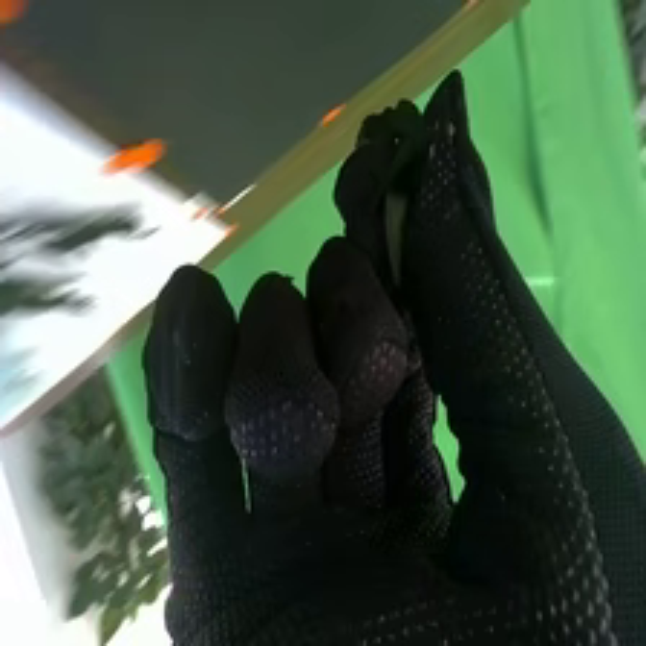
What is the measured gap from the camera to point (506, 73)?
115.1cm

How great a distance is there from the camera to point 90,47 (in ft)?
0.406

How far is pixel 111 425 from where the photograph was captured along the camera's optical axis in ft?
8.590

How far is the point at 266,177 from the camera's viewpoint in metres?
0.321

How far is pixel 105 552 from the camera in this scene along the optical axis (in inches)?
102.37

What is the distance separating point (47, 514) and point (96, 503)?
302 millimetres

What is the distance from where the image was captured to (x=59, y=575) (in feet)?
7.890

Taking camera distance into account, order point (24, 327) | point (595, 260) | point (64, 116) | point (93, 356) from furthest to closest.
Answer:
point (595, 260), point (93, 356), point (24, 327), point (64, 116)

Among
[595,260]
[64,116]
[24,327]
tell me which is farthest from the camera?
[595,260]

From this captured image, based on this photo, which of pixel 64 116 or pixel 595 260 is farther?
pixel 595 260

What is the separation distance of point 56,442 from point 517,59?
3193mm

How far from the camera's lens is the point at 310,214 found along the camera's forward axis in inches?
48.73

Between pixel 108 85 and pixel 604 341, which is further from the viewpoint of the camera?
pixel 604 341

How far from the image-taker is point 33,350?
0.268 metres

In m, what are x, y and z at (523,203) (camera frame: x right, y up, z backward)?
(0.695, 0.233, -1.141)

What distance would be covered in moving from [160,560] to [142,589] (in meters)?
0.173

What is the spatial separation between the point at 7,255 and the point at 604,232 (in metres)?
1.516

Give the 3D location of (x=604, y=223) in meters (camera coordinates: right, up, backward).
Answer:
(0.984, 0.194, -1.143)

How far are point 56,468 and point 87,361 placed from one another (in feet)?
9.153

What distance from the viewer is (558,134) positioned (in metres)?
1.140

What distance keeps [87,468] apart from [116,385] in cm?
164.8

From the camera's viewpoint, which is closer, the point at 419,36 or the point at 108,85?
the point at 108,85

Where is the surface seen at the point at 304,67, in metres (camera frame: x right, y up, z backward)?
(-0.015, 0.099, -0.227)
